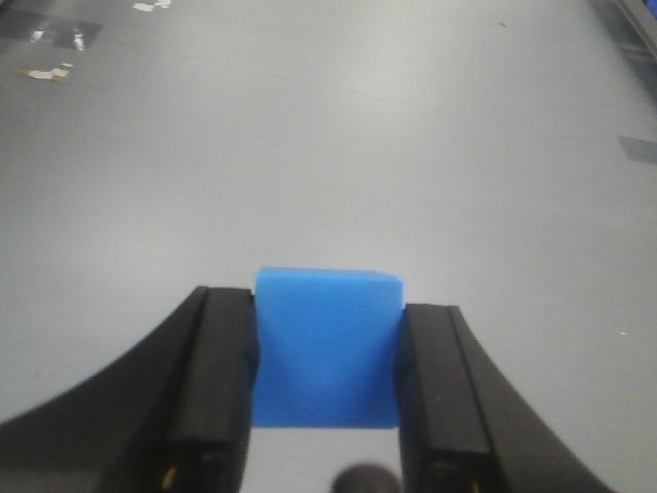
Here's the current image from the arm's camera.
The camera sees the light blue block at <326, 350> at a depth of 12.2 centimeters.
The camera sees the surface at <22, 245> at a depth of 120.2 centimeters.
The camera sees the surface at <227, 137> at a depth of 154.1 centimeters.
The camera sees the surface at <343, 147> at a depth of 158.1 centimeters.
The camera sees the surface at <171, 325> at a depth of 10.1 centimeters.
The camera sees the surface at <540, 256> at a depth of 140.6 centimeters.
